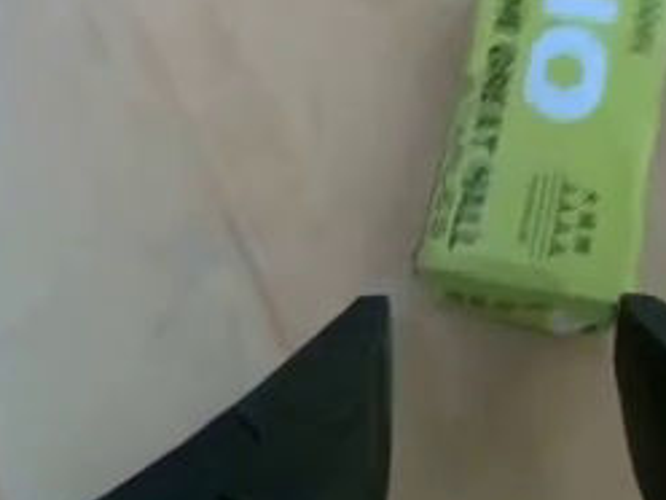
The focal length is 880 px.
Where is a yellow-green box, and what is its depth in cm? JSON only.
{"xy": [554, 119], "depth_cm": 11.3}
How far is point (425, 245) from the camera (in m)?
0.110
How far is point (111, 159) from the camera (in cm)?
13.3
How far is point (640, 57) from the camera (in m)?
0.115
